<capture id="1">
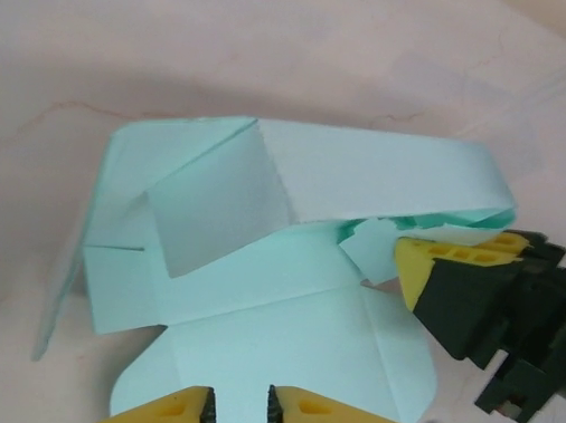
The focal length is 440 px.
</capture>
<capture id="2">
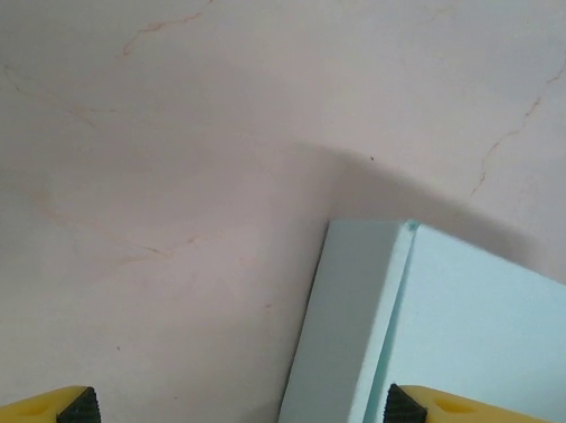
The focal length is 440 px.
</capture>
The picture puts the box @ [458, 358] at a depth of 7 inches.
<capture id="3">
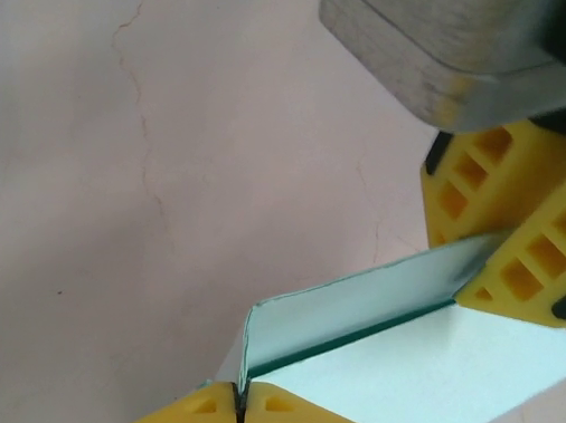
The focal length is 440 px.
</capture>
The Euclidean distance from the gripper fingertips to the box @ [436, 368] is 3 inches.
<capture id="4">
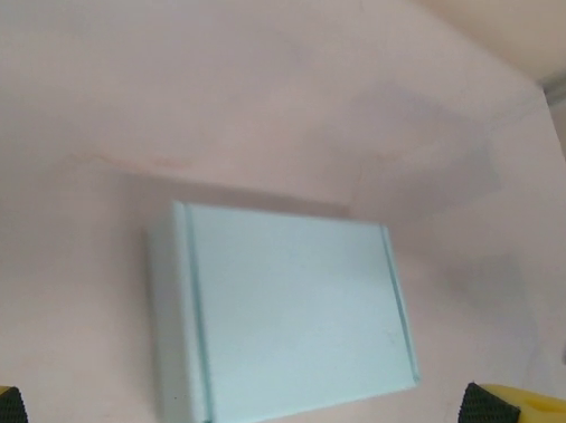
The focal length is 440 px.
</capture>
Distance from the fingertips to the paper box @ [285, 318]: 5 inches.
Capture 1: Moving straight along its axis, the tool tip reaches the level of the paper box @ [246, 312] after 5 inches.
